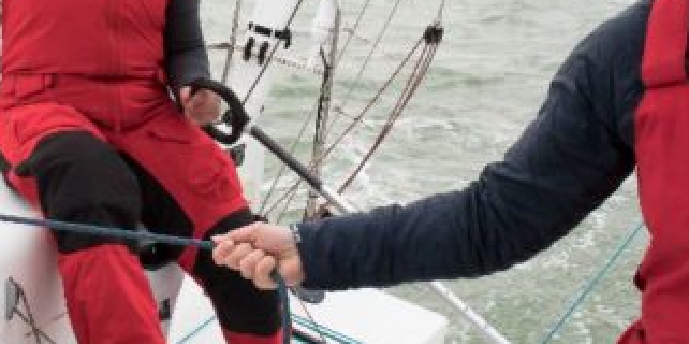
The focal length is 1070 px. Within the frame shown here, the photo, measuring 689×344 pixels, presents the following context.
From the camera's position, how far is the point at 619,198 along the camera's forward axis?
7088 millimetres

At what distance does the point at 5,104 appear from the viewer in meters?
2.54

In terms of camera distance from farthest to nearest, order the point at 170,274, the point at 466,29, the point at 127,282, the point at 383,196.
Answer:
the point at 466,29
the point at 383,196
the point at 170,274
the point at 127,282

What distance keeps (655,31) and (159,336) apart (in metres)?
1.37

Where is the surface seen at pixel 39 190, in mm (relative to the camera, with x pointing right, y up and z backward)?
(-635, -36, -2282)

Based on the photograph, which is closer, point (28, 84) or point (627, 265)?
point (28, 84)

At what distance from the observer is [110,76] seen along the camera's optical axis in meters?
2.52

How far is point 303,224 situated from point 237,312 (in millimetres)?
1063

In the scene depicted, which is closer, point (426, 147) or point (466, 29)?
point (426, 147)

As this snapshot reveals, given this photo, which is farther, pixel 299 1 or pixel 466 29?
pixel 466 29

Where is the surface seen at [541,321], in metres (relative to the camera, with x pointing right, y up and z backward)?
(0.96, -0.72, -5.20)

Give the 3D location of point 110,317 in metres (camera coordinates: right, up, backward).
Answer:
(-0.47, -0.29, -2.21)

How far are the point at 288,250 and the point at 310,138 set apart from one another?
687 centimetres

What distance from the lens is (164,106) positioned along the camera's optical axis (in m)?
2.57

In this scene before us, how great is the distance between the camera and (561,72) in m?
1.33

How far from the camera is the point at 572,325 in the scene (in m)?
5.08

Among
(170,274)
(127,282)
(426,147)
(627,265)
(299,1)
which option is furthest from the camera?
(426,147)

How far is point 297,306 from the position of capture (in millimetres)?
3255

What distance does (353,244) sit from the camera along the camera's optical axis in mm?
1425

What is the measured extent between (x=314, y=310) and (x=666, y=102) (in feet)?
7.43

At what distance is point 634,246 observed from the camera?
6194 mm

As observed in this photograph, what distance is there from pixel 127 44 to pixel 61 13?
0.16 meters

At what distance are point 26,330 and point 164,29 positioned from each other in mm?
817
